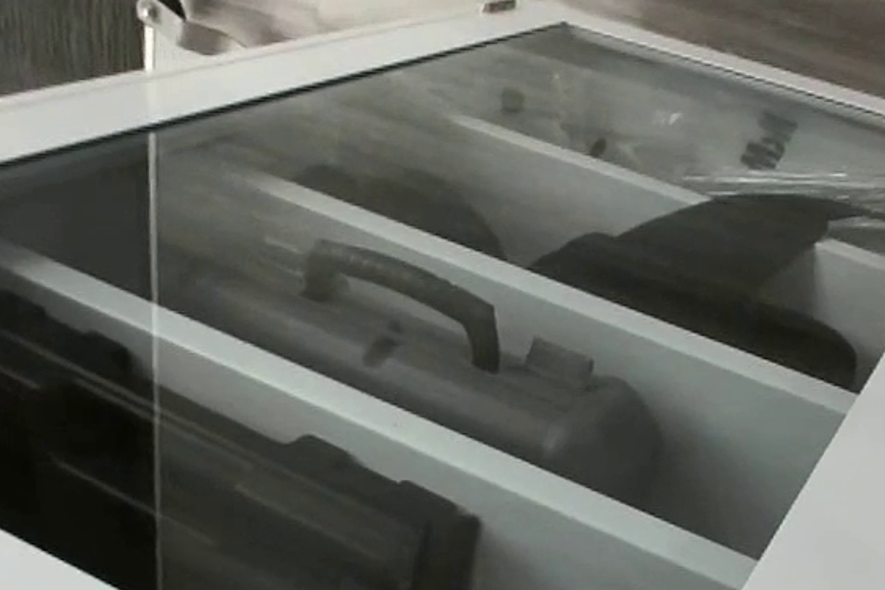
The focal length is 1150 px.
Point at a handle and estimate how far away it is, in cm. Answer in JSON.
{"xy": [339, 259], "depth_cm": 76.4}
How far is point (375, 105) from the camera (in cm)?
99.5
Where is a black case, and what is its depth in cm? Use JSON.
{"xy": [291, 546], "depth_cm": 55.6}
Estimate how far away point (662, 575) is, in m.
0.529
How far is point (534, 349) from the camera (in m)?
0.719
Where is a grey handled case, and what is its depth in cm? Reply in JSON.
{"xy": [554, 413], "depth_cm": 68.5}
